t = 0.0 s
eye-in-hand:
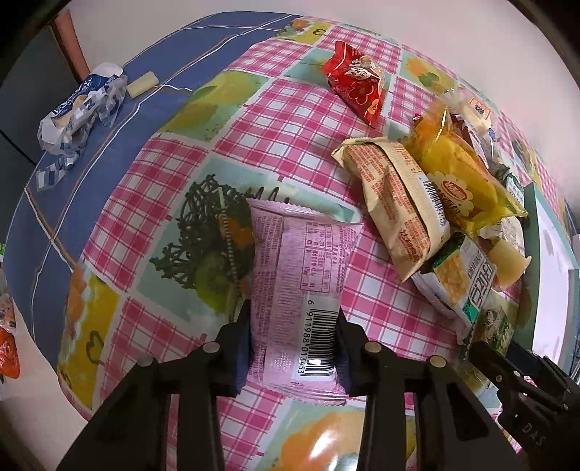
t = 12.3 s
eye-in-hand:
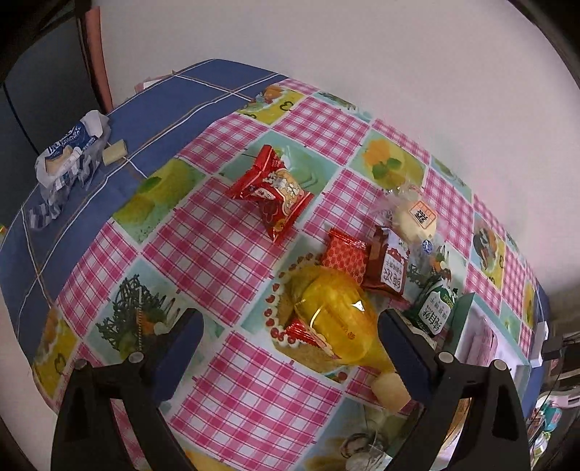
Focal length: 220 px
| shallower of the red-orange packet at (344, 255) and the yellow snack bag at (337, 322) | The yellow snack bag |
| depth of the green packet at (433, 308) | 0.199 metres |
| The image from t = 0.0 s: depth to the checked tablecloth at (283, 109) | 0.171 metres |
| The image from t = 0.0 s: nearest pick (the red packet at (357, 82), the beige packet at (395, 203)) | The beige packet |
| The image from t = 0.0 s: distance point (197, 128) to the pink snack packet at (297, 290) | 0.161 metres |
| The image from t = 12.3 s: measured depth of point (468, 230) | 0.286 metres |
